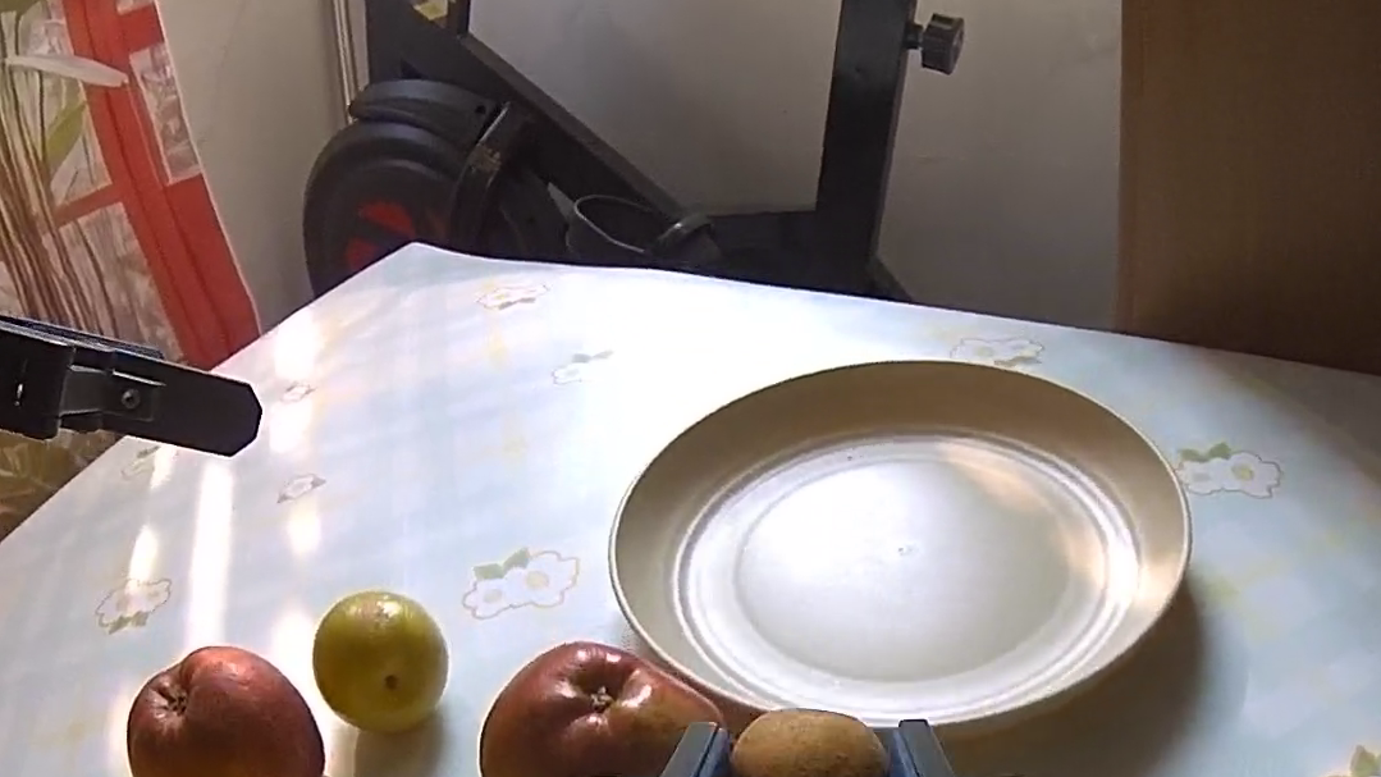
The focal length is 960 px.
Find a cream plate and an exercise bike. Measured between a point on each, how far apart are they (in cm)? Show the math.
Cream plate: at (885, 542), depth ≈ 34.2 cm
Exercise bike: at (457, 155), depth ≈ 96.2 cm
Gap in the image plane ≈ 59.0 cm
Depth gap = 96.2 - 34.2 = 62.0 cm
Total distance = sqrt(gap in the image plane^2 + depth gap^2) = sqrt(59.0^2 + 62.0^2) = 85.6 cm
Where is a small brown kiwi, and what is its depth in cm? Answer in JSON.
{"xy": [805, 773], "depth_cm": 12.6}
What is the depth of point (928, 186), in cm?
109.6
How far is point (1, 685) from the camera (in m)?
0.324
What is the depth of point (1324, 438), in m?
0.371
